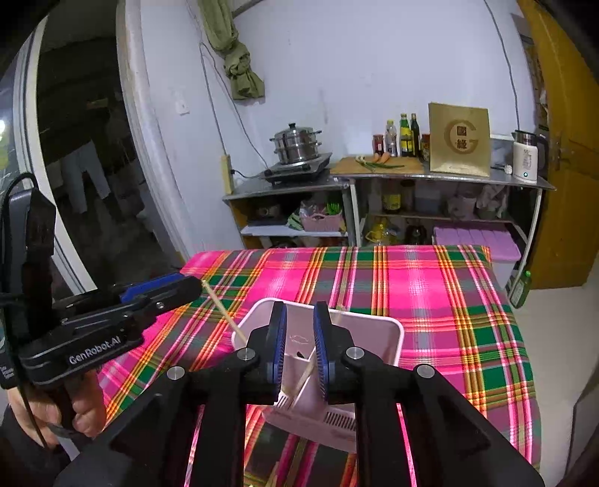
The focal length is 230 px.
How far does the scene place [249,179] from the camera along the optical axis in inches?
55.49

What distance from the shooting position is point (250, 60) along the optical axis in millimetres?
1114

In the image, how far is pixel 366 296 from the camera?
38.7 centimetres

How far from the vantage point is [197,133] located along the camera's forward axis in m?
1.031

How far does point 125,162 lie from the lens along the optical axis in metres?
2.096

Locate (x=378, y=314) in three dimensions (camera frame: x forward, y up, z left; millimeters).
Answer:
(346, -102, -130)

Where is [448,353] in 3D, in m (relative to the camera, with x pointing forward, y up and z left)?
(0.247, -0.141, -0.210)

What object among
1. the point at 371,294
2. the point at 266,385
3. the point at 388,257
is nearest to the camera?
the point at 266,385

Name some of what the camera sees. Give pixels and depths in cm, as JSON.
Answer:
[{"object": "thin chopstick", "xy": [305, 374], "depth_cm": 18.1}]

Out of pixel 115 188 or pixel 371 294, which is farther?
pixel 115 188

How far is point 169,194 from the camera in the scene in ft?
3.279

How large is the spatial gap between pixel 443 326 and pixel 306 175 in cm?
93.7

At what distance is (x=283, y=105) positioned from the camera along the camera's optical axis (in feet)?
4.238

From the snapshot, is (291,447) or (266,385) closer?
(266,385)

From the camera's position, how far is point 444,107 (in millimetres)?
646

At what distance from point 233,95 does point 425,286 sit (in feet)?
5.020

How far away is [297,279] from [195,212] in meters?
0.875

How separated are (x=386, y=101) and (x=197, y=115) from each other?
3.503 feet
